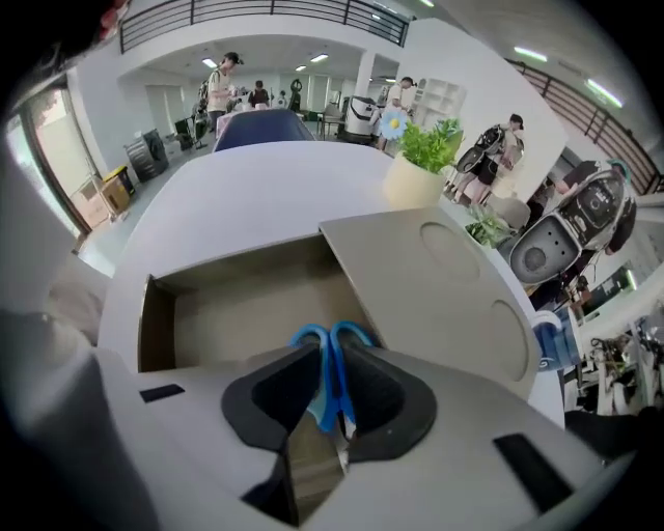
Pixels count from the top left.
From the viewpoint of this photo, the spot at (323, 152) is 36.8cm away.
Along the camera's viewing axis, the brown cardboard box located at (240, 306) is 12.2cm out.
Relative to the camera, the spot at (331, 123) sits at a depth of 282.1cm.
